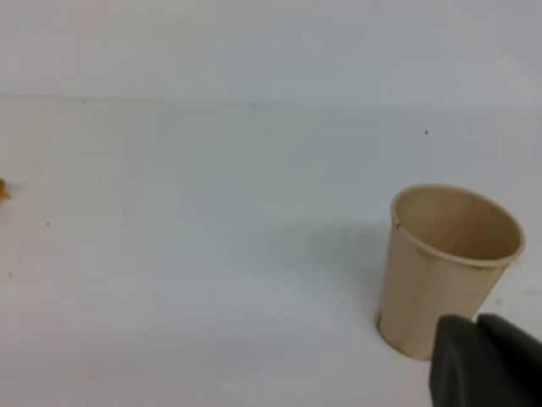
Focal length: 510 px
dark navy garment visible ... N
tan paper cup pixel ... [445, 268]
